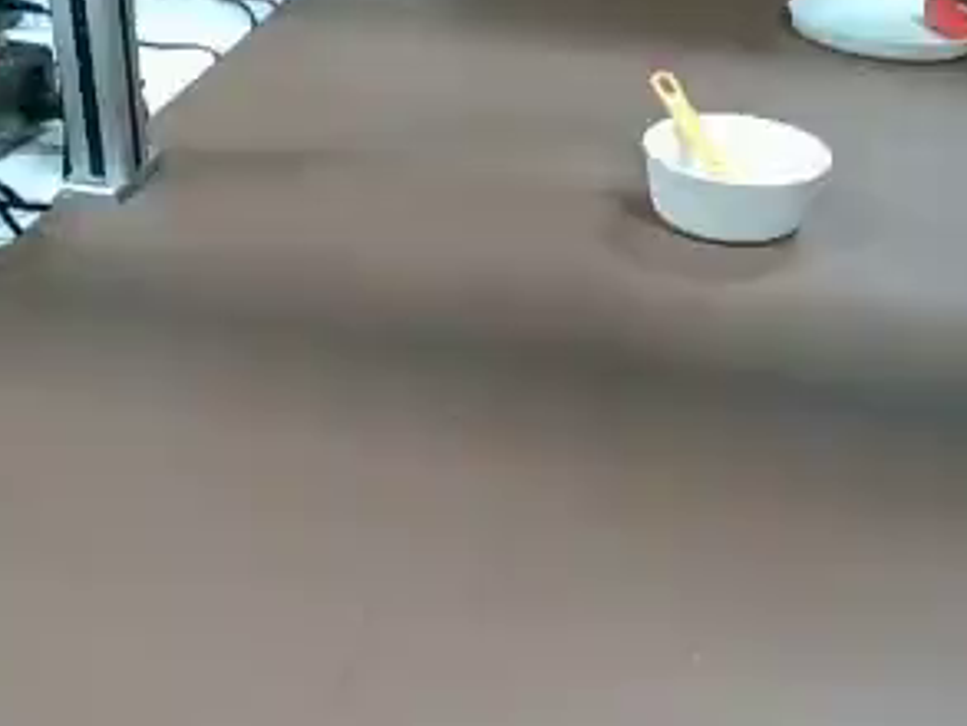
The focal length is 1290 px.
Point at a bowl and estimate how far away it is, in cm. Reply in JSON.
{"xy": [750, 206], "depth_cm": 78.6}
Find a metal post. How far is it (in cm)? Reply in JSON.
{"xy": [90, 34], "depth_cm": 78.4}
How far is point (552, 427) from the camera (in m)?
0.627
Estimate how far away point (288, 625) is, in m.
0.504
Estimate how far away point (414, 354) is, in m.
0.680
